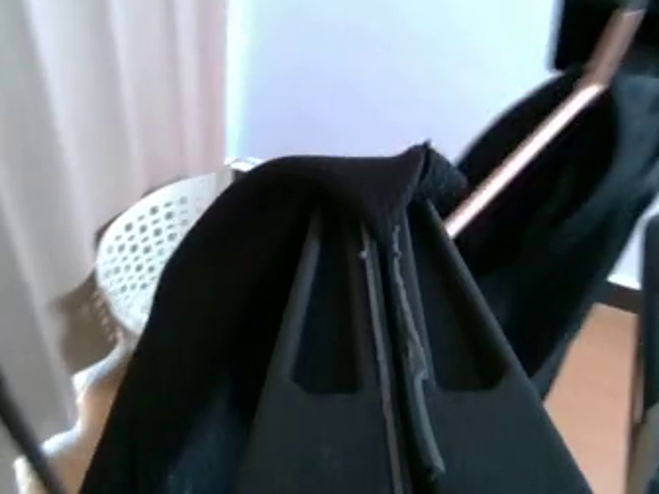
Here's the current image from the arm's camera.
### Range to pixel (x=399, y=65), in cm?
Its depth is about 142 cm.

### how far apart pixel (x=277, y=144) and pixel (x=128, y=204)
(in cm)
It comes to 57 cm.

### What's the distance from my viewpoint to pixel (x=506, y=22), in cm?
Somewhere near 127 cm.

### the camera and pixel (x=379, y=134) less than 90 cm apart? Answer yes or no.
No

### What's the as-the-crow-flies distance from pixel (x=444, y=20) to pixel (x=399, y=65), in cm?
Best guess: 15 cm.

### distance from pixel (x=379, y=134) to pixel (x=79, y=320), in cm?
Straight line: 82 cm.

### Find the depth of pixel (x=79, y=320). (in cm)
The depth is 119 cm.

### between pixel (x=277, y=144) and pixel (x=128, y=204) which is further from camera
I'd go with pixel (x=277, y=144).

